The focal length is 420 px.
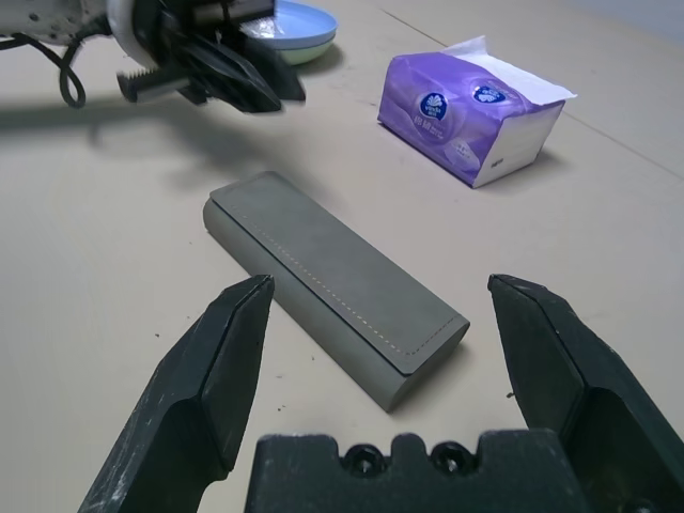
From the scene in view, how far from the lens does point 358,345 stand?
0.617 ft

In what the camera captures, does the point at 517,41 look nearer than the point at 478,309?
No

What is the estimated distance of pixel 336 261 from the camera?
21.4 cm

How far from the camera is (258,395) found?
0.182 m

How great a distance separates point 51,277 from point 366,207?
18.9 centimetres

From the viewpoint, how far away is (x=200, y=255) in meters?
0.237

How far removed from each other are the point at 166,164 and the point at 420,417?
235 millimetres

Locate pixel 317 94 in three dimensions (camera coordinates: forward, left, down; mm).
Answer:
(421, 18, -161)

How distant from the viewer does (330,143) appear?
13.85 inches

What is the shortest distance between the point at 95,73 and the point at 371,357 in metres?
0.372

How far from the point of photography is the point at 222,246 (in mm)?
244

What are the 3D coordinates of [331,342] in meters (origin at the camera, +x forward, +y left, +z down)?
(0.199, 0.002, 0.041)

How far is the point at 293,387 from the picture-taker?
0.188 m

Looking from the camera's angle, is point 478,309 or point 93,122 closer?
point 478,309

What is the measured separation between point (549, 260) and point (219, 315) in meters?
0.253

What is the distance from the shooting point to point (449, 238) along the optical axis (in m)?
0.284

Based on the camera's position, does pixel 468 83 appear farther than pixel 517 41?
No

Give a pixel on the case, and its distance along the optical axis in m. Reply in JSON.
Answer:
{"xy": [332, 282], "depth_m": 0.203}
